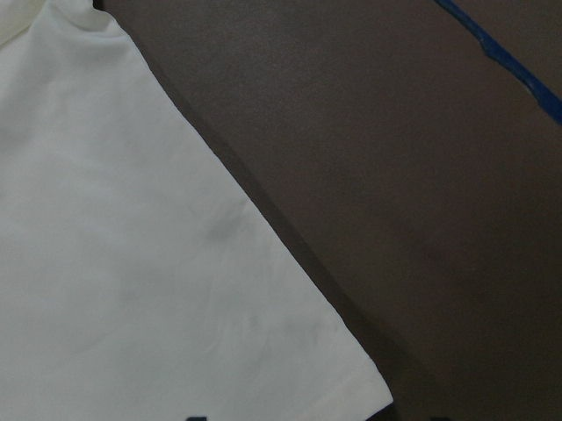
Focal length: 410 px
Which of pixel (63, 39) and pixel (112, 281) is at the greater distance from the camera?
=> pixel (63, 39)
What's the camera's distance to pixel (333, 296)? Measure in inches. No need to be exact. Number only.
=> 8
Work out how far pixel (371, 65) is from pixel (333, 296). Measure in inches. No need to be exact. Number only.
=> 5
